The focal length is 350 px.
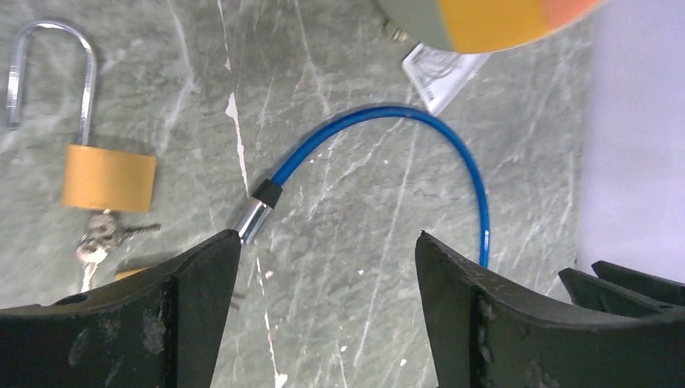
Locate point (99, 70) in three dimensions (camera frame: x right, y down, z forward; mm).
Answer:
(-181, -94, 257)

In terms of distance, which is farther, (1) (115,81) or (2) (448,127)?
(2) (448,127)

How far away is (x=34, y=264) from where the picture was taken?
0.841 ft

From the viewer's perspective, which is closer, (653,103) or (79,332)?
(79,332)

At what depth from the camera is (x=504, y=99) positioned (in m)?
0.49

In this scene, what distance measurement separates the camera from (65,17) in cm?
24.3

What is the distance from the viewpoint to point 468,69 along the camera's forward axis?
1.441 ft

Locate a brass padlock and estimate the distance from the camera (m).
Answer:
(109, 179), 0.256 m

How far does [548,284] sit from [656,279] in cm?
32.4

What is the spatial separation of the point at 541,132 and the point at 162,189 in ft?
1.76

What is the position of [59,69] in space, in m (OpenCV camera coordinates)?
(-0.201, -0.091, 0.246)

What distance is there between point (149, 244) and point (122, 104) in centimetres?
11.5

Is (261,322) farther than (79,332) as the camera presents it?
Yes

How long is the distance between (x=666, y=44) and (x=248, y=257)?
69.7 centimetres

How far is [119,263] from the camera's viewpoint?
28.4 cm

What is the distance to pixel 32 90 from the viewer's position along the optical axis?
240 mm

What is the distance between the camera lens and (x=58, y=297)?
10.50 inches

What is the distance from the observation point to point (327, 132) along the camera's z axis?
0.34 metres

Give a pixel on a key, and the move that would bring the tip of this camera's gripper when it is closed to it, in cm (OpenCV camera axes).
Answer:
[100,238], offset (-18.5, 1.6, 12.4)
